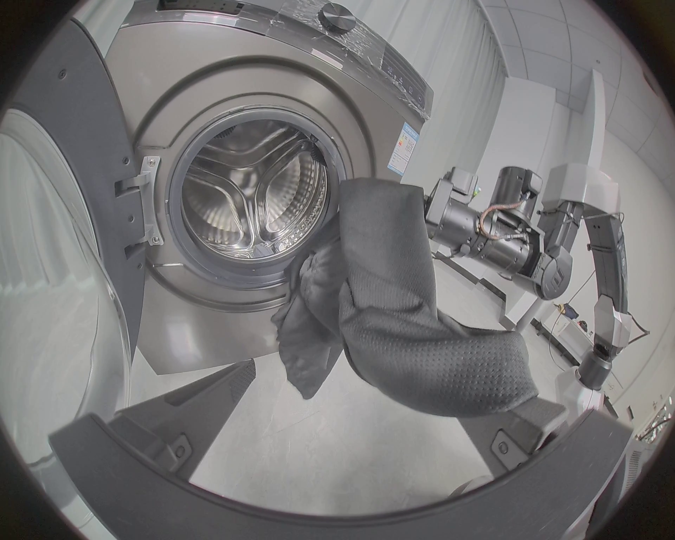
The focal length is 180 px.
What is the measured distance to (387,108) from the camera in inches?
10.69

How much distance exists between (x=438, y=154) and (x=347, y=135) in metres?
1.424

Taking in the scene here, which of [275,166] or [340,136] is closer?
[340,136]

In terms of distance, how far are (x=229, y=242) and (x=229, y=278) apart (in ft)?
0.968

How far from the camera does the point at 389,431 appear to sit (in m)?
0.431

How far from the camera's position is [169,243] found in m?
0.224

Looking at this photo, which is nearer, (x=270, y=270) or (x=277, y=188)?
(x=270, y=270)

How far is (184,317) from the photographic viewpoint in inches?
11.60

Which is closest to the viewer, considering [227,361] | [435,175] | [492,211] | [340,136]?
[492,211]

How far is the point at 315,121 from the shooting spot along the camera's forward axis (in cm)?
23.8

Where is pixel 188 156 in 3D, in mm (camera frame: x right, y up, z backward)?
(-197, 150, -175)

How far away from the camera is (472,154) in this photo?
1.516 metres

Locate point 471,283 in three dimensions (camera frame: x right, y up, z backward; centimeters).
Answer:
(174.8, -18.5, -204.0)

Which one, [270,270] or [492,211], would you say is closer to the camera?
[492,211]

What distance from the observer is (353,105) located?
0.245m

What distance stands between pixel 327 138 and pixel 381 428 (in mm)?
735

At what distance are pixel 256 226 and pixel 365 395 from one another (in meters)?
0.672

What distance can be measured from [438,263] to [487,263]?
235.7 cm

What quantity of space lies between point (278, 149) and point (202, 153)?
22.0cm

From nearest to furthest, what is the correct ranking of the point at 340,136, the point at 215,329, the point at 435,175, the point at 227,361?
1. the point at 340,136
2. the point at 215,329
3. the point at 227,361
4. the point at 435,175

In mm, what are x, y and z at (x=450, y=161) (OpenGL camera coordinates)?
(1054, 999, -1375)

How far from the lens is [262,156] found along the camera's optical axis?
1.490ft

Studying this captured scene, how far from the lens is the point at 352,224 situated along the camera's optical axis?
168 millimetres
